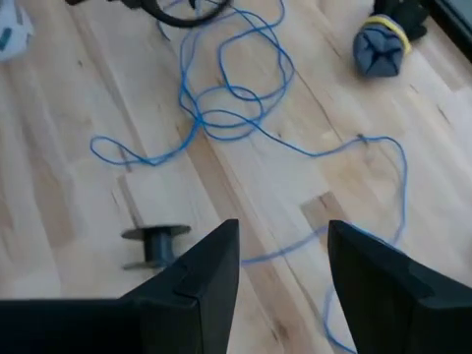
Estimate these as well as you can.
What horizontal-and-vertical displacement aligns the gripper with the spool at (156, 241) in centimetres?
left 10.3 centimeters, then down 10.3 centimeters

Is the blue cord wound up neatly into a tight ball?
No, it is spread out in loose loops.

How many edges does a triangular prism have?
Nine edges

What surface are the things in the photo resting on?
A light wooden surface

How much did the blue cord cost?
I can't tell the cord's price from a photo.

